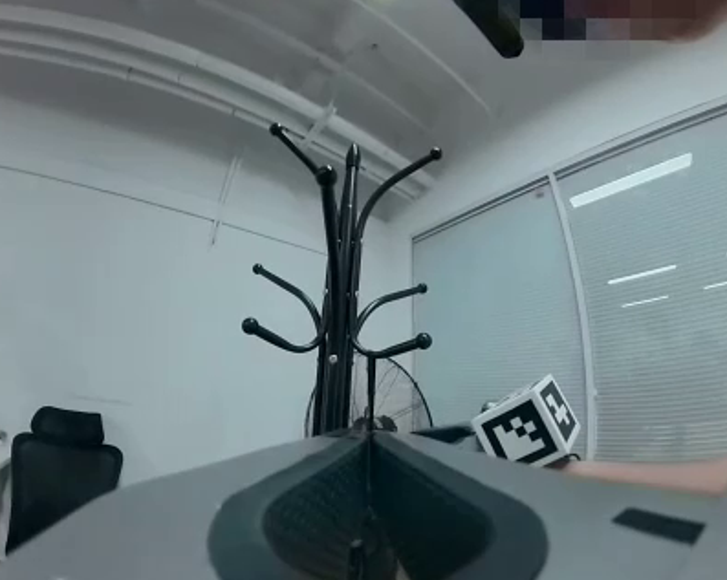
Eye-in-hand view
depth from camera for point (422, 216)
(Unit: centimetres) Tell me briefly. Roughly 204.3 cm from the viewpoint.
Tell me the distance from the viewpoint to point (586, 326). (Unit: centimetres) Tell me briefly. 102.5 cm or so.
Okay, how far behind point (597, 357) does point (583, 105) sit? (Unit: centimetres) Tell me briefly. Around 22.8 cm, I think.
Which is farther from the spot the photo was taken from, point (594, 143) or point (165, 193)? Tell me briefly. Point (165, 193) is further.
